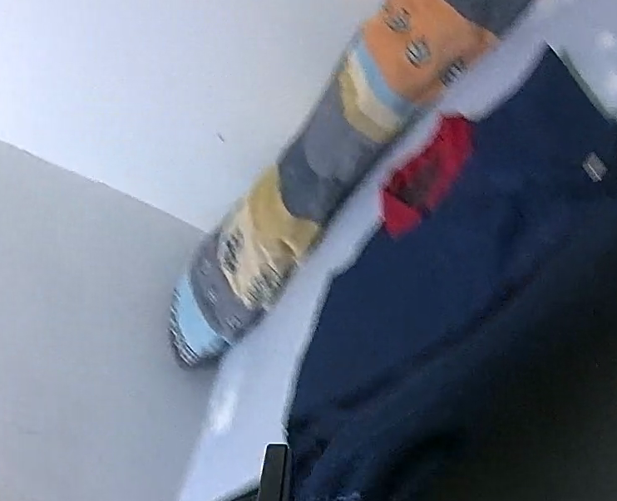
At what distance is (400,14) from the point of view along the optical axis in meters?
0.709

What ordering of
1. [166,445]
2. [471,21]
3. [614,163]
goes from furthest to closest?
1. [166,445]
2. [471,21]
3. [614,163]

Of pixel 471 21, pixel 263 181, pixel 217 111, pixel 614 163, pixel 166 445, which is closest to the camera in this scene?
pixel 614 163

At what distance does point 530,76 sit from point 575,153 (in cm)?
16.2

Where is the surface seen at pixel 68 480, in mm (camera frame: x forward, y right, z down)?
(1016, -568, 521)

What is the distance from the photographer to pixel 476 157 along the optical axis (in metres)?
0.479

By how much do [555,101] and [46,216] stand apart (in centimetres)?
144.2

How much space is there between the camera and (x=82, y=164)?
61.41 inches

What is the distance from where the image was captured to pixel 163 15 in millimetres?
1210

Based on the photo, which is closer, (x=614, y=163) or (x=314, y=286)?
(x=614, y=163)

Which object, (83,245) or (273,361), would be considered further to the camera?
(83,245)

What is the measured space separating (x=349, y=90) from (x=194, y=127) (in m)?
0.767

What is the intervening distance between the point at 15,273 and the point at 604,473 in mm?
1433

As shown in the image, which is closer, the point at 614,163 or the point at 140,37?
the point at 614,163

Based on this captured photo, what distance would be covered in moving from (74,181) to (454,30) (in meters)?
1.326

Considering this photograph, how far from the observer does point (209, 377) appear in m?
1.365

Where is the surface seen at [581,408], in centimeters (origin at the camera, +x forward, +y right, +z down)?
(26.2, 16.3, 8.8)

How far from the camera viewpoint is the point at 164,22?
122.3 centimetres

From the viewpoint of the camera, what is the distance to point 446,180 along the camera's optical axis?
545 millimetres

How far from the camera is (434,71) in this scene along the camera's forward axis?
69.7 cm

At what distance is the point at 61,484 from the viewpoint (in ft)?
3.285

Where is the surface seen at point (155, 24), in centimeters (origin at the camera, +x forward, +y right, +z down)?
(122.9, -39.9, -61.3)

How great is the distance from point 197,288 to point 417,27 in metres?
0.772
